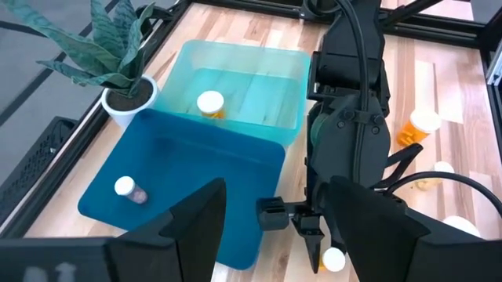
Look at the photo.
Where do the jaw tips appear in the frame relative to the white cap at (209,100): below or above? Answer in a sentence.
In the frame, the jaw tips are below the white cap at (209,100).
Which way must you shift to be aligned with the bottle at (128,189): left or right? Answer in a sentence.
To center on the bottle at (128,189), the arm must translate left.
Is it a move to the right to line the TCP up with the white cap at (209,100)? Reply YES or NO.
NO
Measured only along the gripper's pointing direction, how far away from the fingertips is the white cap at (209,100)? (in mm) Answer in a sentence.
The along-axis distance from the fingertips to the white cap at (209,100) works out to 346 mm.
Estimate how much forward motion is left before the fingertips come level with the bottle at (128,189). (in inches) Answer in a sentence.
Looking down the gripper's axis, the fingertips are behind the bottle at (128,189) by 8.8 in.
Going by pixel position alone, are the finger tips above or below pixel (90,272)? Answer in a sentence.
The finger tips appear above pixel (90,272) in the image.
